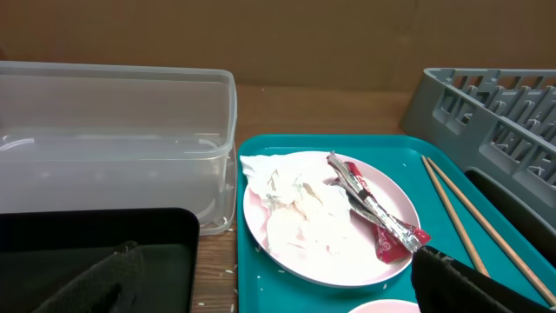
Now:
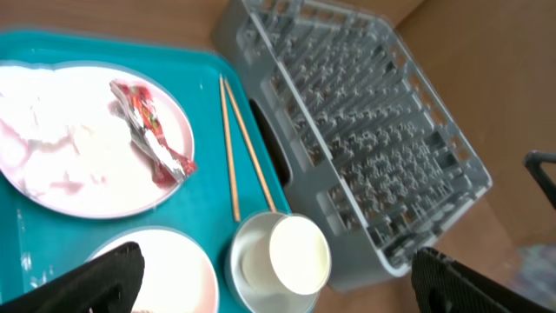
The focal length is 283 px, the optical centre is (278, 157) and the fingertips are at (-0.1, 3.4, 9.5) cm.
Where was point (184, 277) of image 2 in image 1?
out of view
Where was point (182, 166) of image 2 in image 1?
[414, 233]
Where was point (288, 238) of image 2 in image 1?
out of view
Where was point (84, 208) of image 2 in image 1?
[315, 273]
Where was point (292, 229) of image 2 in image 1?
out of view
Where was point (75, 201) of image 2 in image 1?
[306, 265]
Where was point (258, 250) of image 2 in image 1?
out of view
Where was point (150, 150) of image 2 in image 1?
[373, 215]
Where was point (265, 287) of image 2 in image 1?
out of view
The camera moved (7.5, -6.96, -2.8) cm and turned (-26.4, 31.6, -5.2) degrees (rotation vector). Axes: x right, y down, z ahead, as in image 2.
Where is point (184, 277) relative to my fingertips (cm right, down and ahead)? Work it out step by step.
In image 1: out of view, so can't triangulate
Estimated depth ~ 27.6 cm
Right of the camera ~ -9.3 cm
Down from the camera ~ 11.8 cm
Offset = (right, down, depth) - fingertips = (-9.3, 11.8, 27.6) - (-0.1, 3.4, 9.5) = (-9.2, 8.4, 18.1) cm
Would closing now pinch that exact spot? no
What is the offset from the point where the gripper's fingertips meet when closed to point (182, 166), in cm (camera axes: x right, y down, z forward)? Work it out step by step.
In image 1: (414, 233)
Lens distortion: small
Without the rotation = (414, 233) rotated by (26.4, -31.6, 5.2) degrees = (245, 100)
Shift in y = 100 - 166 = -66 px
Pixels from centre = 100 - 157 = -57 px
Depth = (focal length * move down - pixels from centre * move ahead) / shift = (283 * (-6.96) - (-57) * (-2.8)) / (-66) = (-1969.68 - 159.6) / (-66) = -2129.28 / (-66) = 32.3 cm
Right of the camera = (x - centre x) * depth / focal length = (182 - 278) * 32.3 / 283 = -11.0 cm
Down from the camera = (y - centre y) * depth / focal length = (166 - 157) * 32.3 / 283 = 1.0 cm
Offset = (right, down, depth) - fingertips = (-11.0, 1.0, 32.3) - (-0.1, 3.4, 9.5) = (-10.9, -2.4, 22.8) cm
Would closing now pinch that exact spot? no
